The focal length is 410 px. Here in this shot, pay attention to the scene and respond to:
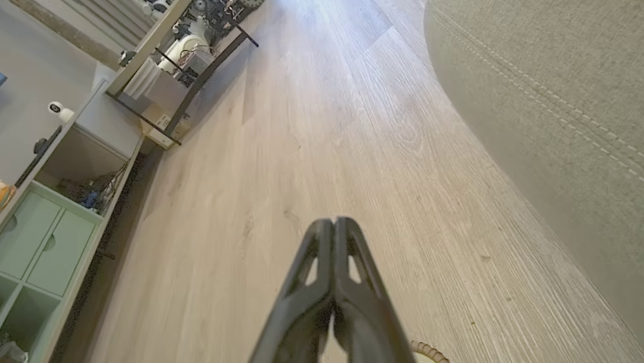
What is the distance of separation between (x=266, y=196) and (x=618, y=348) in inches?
37.33

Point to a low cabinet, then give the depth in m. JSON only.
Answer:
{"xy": [46, 238], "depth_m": 1.643}

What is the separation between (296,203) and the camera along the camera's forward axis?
1101mm

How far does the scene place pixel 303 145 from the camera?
1263 mm

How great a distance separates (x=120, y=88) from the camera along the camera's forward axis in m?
2.223

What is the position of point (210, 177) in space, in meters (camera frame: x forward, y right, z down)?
(1.709, -0.452, -0.013)

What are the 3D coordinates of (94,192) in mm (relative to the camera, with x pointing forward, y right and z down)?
(2169, -1164, 59)

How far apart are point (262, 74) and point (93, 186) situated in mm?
1090

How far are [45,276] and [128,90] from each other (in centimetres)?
108.5

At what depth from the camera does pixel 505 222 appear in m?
0.626

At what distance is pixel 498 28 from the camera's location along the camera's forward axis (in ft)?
0.999

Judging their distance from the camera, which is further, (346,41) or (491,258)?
(346,41)

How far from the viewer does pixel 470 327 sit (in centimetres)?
58.0

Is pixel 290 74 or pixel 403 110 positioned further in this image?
pixel 290 74

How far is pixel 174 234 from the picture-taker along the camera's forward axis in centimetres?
165.3

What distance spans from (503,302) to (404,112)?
52.1cm

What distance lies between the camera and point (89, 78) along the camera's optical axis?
2910 mm

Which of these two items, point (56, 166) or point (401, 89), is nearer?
point (401, 89)
